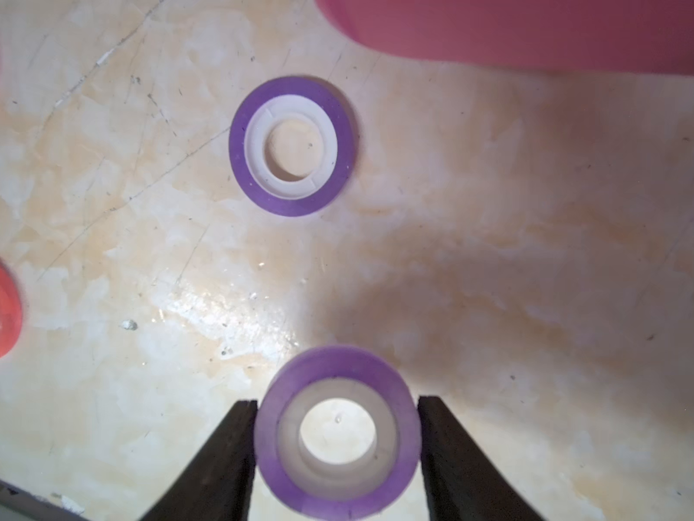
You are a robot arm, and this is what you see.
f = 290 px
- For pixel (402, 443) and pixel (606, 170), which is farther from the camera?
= pixel (606, 170)
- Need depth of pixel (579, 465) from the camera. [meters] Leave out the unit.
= 0.150
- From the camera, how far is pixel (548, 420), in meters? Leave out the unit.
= 0.147
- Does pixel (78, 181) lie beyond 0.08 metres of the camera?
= yep
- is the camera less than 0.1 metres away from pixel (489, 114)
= nope
